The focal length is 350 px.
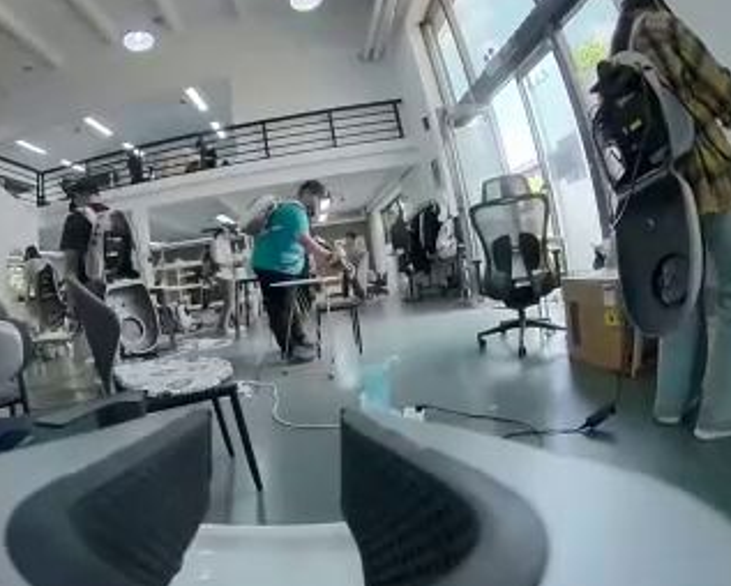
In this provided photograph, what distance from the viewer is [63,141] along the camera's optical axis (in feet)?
16.990

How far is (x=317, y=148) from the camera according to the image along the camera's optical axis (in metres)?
5.827

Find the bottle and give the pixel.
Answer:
[379, 381]

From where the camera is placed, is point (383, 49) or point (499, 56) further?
point (383, 49)

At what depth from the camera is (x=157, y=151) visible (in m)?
5.532

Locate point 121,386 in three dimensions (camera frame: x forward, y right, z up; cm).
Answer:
(84.6, -69.1, -29.9)

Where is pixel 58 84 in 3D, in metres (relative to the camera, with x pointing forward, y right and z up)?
(4.500, -6.099, 4.270)

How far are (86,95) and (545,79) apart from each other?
7.747m

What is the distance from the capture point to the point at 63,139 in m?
5.154

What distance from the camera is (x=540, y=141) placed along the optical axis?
3.280 meters

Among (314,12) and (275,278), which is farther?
(314,12)

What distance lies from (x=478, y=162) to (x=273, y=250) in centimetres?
287.6

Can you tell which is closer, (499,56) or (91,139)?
(499,56)

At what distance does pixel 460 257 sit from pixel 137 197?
5516 millimetres

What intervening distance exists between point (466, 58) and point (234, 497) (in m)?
4.995

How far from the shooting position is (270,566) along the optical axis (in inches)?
10.55

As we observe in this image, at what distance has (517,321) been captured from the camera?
2.592 m

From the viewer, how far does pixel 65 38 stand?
3.853m
